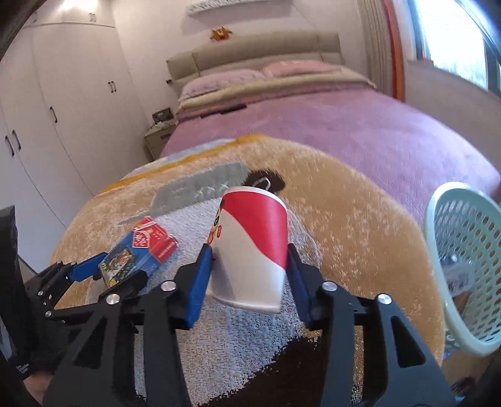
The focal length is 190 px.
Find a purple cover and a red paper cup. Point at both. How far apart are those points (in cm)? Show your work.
Purple cover: pixel (390, 141), depth ~ 58.3 cm
Red paper cup: pixel (247, 236), depth ~ 10.6 cm
Gap across the image ~ 61.2 cm
Depth gap = 58.3 - 10.6 = 47.7 cm
Total distance = sqrt(gap across the image**2 + depth gap**2) = sqrt(61.2**2 + 47.7**2) = 77.6 cm
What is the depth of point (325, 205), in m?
0.18
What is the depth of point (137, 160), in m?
1.69
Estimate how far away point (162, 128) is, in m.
1.75
